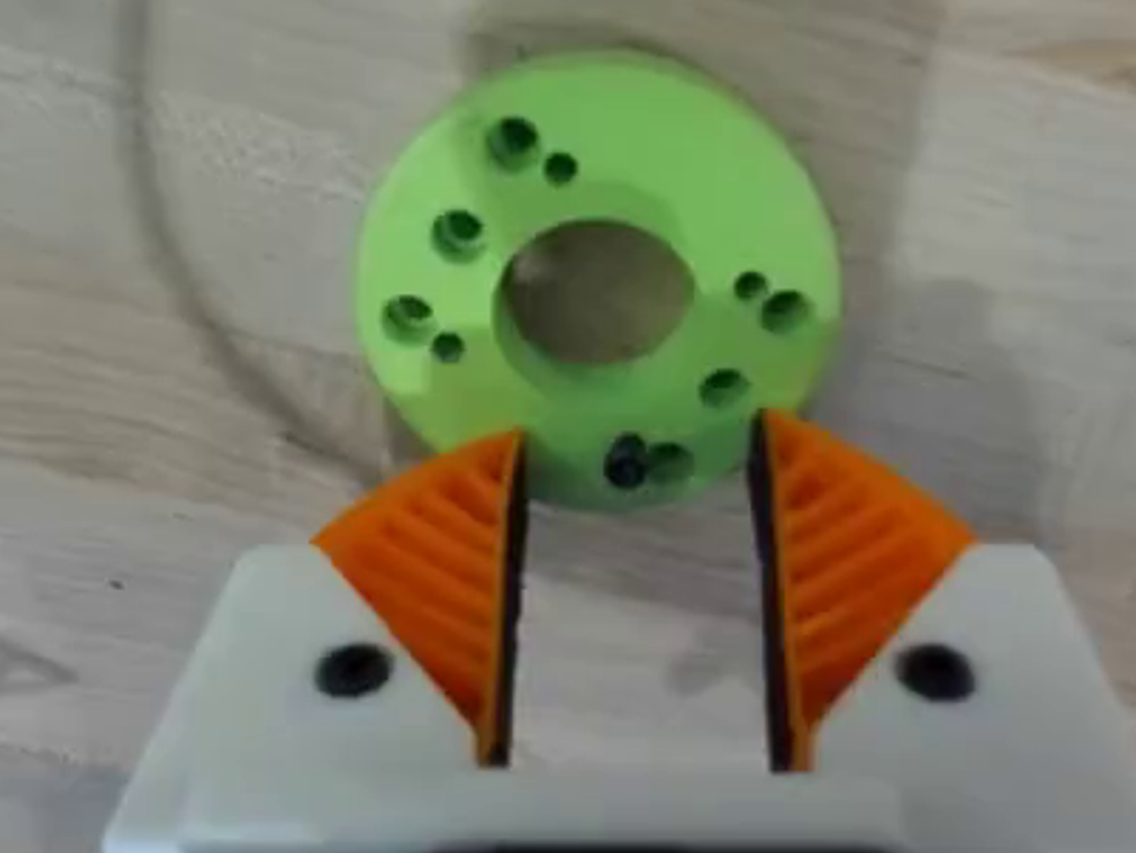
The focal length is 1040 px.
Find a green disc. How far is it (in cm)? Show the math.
Position in the image: (593, 137)
Endpoints: (432, 447), (761, 118)
Size in the image = sqrt((761 - 432)^2 + (447 - 118)^2) = 465 px
Actual size ≈ 8.8 cm
Distance from the camera = focal length * actual size / size in the image = 1040 * 8.8 / 465 = 19.7 cm
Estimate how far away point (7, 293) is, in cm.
21.1
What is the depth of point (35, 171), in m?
0.199
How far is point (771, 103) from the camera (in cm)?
19.3
